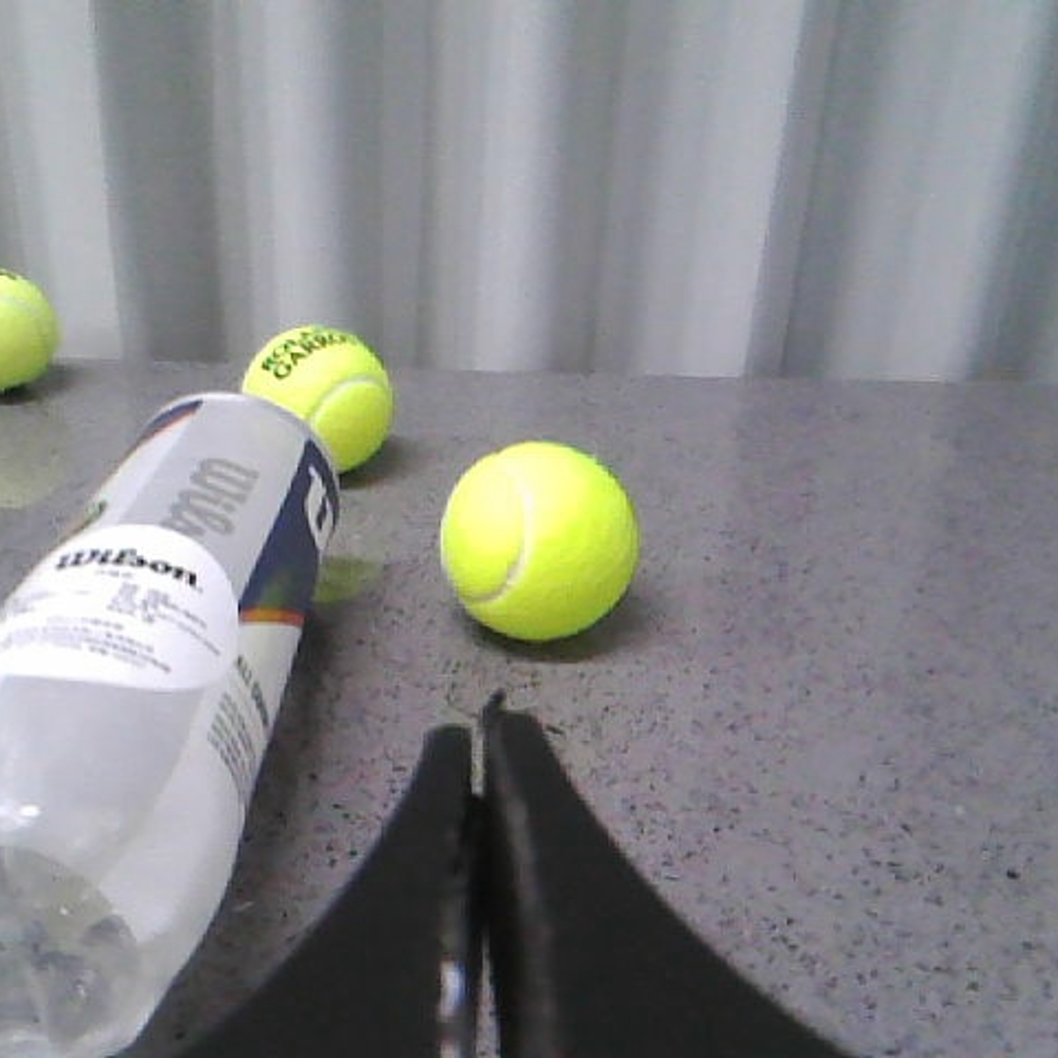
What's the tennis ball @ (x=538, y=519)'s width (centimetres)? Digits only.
6.6
